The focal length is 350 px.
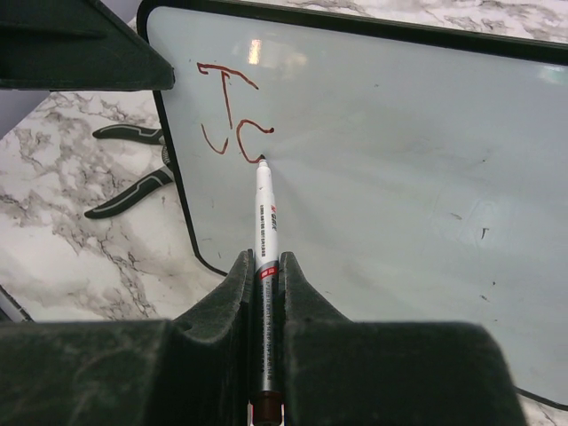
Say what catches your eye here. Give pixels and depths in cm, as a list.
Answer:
- marker (267, 214): 15.4 cm
- writing (228, 96): 18.0 cm

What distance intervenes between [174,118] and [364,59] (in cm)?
11.9

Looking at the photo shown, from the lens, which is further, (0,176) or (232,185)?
(0,176)

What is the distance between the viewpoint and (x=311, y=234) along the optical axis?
0.22 metres

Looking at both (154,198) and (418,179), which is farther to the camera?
(154,198)

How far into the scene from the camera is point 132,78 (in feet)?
0.56

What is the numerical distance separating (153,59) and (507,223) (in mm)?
187

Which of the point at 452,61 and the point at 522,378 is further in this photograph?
the point at 522,378

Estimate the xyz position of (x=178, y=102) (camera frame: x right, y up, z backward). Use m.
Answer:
(-0.061, 0.064, -0.196)

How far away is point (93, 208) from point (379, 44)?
1.146ft

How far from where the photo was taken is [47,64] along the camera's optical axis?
15.0 cm

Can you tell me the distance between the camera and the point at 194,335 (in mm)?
67

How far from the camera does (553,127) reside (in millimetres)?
125

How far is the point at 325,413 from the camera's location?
0.03 metres

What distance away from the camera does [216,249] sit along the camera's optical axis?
28.0 centimetres

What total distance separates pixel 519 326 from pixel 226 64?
213 mm

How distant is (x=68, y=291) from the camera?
0.34 meters

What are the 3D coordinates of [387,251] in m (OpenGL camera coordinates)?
(0.059, -0.021, -0.202)
